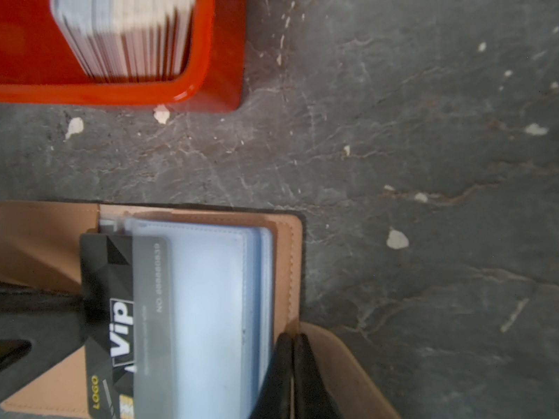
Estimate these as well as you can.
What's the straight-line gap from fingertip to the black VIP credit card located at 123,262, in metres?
0.079 m.

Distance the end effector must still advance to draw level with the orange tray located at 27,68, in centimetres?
4.2 cm along the approach axis.

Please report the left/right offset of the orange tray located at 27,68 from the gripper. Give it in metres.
Roughly 0.099 m to the left.

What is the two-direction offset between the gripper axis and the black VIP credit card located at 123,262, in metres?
Move 0.073 m to the left and 0.023 m up.

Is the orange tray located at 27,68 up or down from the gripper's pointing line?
To aim directly at the orange tray located at 27,68, the end effector must shift, in its own frame, up.

